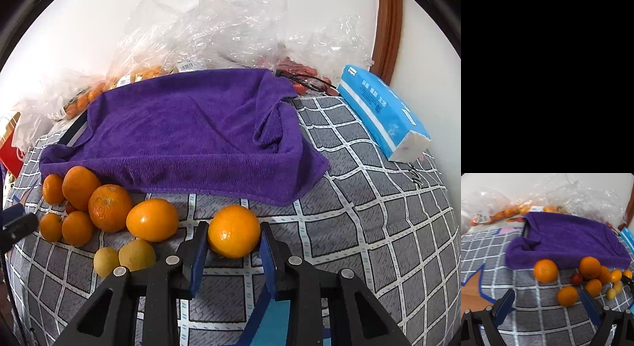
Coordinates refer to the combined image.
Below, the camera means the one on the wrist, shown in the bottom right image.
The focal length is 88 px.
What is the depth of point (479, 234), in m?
0.21
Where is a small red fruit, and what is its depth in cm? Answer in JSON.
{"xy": [576, 279], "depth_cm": 14.9}
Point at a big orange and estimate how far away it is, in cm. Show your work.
Position in the image: (545, 270)
Endpoints: (533, 271), (558, 271)
Span in pixels = 558 - 533 = 25 px
Actual span ≈ 4.1 cm
Depth = focal length · actual span / span in pixels = 88 · 4.1 / 25 = 14.4 cm
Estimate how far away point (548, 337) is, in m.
0.10
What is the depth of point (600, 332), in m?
0.04
